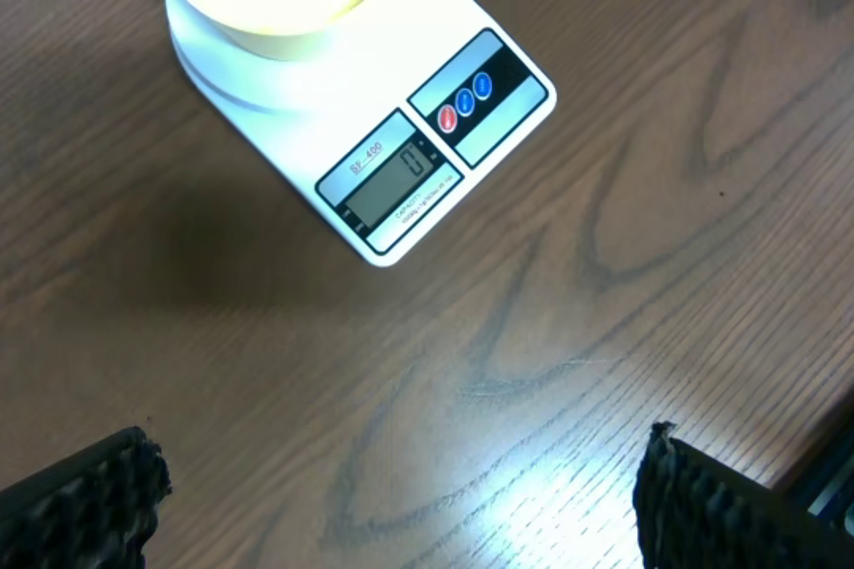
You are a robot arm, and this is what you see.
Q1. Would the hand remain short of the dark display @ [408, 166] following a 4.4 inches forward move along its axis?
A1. Yes

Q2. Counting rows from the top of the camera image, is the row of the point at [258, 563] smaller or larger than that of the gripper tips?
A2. Larger

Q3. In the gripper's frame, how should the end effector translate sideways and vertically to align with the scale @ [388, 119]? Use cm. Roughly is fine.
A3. left: 1 and up: 3

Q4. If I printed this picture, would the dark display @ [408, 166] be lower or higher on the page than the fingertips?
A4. Higher

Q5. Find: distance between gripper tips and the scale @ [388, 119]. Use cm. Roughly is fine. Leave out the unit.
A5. 23

